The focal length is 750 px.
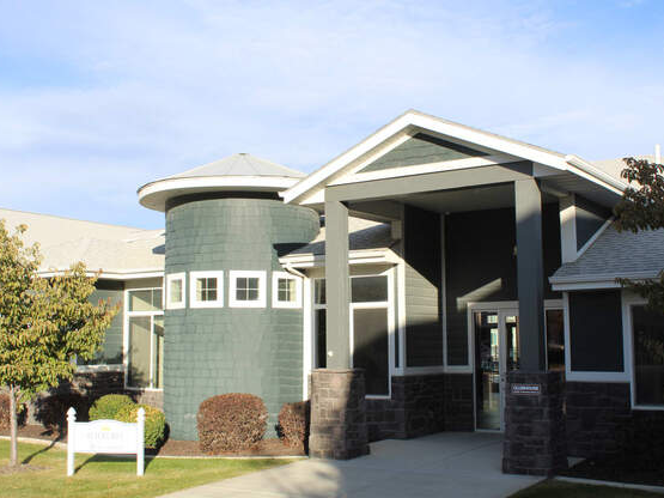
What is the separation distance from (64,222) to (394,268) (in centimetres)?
1490

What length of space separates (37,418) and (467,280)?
10.2 metres

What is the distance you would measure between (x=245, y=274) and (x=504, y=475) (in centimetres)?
675

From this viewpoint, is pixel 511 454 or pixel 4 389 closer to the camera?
pixel 511 454

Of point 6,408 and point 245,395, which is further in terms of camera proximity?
point 6,408

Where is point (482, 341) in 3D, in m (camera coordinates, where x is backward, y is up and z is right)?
(-14.25, -1.77, 2.88)

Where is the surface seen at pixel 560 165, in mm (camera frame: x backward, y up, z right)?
(-10193, 1138, 3128)

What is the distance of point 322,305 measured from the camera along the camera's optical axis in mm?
15114

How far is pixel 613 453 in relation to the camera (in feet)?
36.5

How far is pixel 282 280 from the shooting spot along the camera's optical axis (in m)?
15.2

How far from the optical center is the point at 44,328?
38.7 feet

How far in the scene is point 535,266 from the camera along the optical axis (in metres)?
10.3

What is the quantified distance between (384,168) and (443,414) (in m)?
5.28

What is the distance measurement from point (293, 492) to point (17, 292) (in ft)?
18.3

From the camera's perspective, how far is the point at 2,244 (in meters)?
11.9

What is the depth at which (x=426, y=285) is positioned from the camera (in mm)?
14398

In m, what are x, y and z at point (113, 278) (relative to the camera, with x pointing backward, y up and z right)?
(-16.95, -0.66, -4.89)

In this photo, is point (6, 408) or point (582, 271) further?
point (6, 408)

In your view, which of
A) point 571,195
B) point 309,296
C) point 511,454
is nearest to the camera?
point 511,454

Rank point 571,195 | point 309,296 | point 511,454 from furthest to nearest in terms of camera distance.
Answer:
point 309,296 → point 571,195 → point 511,454

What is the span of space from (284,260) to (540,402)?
652cm

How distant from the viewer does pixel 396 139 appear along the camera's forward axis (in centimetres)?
1183

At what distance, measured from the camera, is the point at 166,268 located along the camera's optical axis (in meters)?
15.7
